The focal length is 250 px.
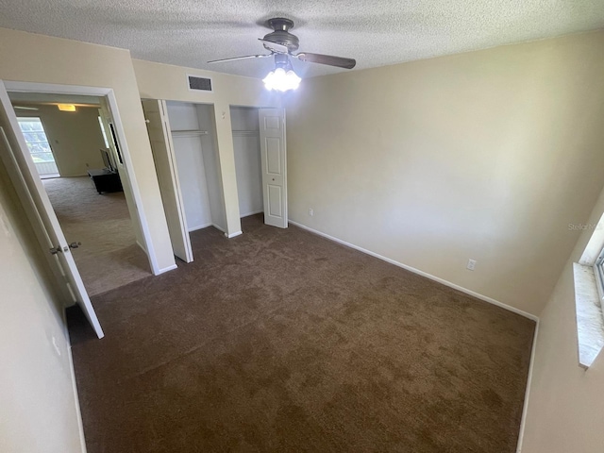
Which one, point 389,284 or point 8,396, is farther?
point 389,284

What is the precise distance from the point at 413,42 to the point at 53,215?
10.5 ft

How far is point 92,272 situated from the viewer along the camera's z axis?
10.6 ft

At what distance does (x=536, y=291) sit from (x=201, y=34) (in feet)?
12.5

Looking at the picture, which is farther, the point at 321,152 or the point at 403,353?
the point at 321,152

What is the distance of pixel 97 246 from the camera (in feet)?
12.9

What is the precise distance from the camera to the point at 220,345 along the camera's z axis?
2.19 m

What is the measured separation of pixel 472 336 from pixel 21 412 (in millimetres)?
2961

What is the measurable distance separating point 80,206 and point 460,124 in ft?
24.9

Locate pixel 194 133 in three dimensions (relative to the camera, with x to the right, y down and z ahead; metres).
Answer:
(-1.70, -1.47, 3.93)

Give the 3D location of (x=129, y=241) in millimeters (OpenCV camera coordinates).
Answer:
(-2894, 246, 4160)

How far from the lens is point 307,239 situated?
4.21m

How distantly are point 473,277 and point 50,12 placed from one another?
4228 millimetres

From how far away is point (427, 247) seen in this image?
3090mm

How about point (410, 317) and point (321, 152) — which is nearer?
point (410, 317)

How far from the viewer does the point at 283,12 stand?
1.61 m

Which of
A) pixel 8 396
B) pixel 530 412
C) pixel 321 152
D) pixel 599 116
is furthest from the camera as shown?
pixel 321 152

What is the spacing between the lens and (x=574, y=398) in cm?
105

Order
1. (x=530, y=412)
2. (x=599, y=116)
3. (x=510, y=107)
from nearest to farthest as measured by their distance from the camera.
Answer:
(x=530, y=412), (x=599, y=116), (x=510, y=107)

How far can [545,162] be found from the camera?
6.99 ft

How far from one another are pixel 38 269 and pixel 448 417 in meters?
3.38

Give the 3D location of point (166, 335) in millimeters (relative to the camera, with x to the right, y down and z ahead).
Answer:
(-1254, 1009, 2293)

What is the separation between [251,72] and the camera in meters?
3.38
